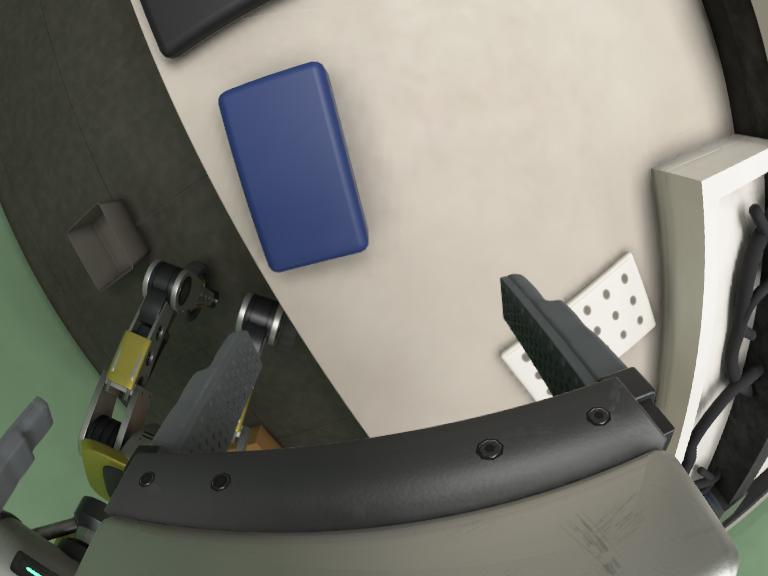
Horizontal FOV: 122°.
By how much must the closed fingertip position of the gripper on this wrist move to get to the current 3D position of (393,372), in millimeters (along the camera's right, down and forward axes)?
(16, 90, 290)

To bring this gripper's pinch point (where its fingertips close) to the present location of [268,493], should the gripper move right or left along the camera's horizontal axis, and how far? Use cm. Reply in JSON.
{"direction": "left", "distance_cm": 1.6}

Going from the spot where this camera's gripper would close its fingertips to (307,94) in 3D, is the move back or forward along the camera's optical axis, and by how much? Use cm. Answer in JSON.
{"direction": "forward", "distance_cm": 11.3}

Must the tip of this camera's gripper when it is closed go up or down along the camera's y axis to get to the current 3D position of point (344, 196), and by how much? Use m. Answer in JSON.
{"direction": "up", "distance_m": 0.095}

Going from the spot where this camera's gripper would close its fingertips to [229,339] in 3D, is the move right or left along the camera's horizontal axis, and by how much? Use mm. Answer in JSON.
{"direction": "left", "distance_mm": 62}

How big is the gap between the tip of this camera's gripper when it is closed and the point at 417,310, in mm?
259

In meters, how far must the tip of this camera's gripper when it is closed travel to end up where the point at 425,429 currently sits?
0.091

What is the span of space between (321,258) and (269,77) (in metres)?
0.170

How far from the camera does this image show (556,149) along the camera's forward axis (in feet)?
1.105

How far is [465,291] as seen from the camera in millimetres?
401

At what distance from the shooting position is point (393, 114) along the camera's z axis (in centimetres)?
32.0

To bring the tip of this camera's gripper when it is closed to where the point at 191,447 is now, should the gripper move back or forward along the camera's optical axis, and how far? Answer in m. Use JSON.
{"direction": "back", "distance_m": 0.061}

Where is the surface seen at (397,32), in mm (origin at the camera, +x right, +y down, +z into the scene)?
(13, -245, 285)

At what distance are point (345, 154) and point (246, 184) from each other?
3.59 inches

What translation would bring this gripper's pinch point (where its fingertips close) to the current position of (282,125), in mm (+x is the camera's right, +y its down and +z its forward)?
(-81, -153, 122)

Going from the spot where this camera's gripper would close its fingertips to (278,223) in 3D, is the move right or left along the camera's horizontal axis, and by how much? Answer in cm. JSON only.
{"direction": "left", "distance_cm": 9.0}

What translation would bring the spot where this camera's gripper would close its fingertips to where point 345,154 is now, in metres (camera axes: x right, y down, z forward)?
(-0.029, -0.130, 0.141)

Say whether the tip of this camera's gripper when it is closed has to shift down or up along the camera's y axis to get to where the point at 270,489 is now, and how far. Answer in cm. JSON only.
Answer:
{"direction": "down", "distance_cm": 2.0}

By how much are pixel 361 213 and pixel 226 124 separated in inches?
5.78

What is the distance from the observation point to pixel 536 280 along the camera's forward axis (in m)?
0.399
